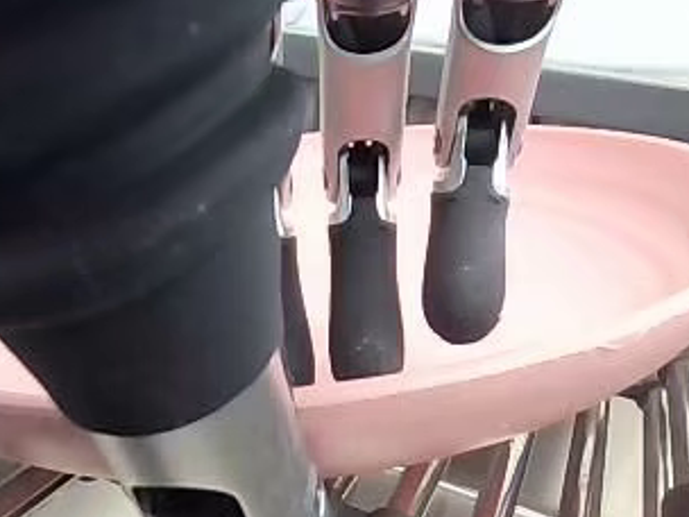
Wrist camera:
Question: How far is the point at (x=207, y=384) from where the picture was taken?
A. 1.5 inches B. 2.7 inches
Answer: B

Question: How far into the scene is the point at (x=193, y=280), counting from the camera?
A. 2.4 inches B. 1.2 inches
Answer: A

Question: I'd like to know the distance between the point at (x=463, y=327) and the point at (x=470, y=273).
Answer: 0.6 inches

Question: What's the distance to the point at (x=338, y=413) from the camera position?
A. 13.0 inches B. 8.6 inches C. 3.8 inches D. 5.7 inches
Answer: C

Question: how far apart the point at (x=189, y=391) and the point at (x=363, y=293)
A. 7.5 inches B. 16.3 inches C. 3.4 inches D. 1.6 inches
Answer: C

